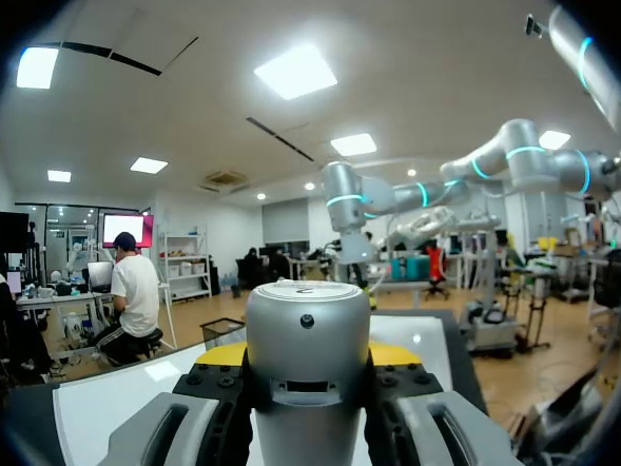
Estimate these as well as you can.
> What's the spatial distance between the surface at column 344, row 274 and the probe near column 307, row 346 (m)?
Just about 0.55 m.
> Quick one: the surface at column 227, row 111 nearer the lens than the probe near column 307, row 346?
no
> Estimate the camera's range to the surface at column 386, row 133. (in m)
Approximately 2.92 m.
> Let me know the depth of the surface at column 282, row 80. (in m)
The surface at column 282, row 80 sits about 1.74 m away.
